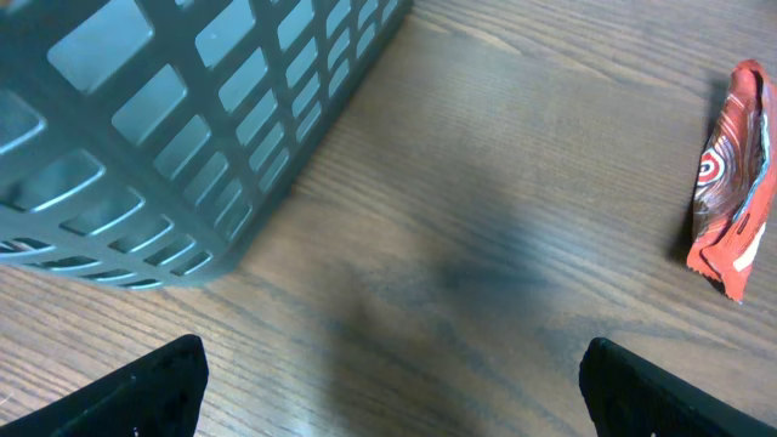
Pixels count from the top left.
Q: Q: how far are the fingertips from the orange-red snack wrapper at (737, 170) in m?
A: Around 0.272 m, I'd say.
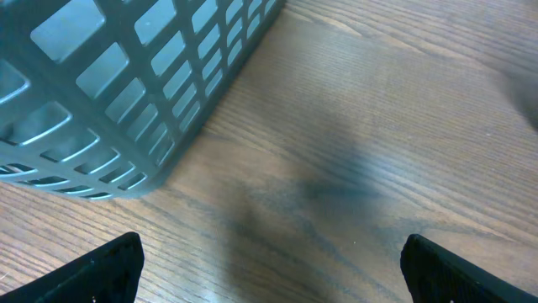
Q: Q: how far are the fingertips from the grey basket at (73, 99) in m?
A: Around 0.092 m, I'd say.
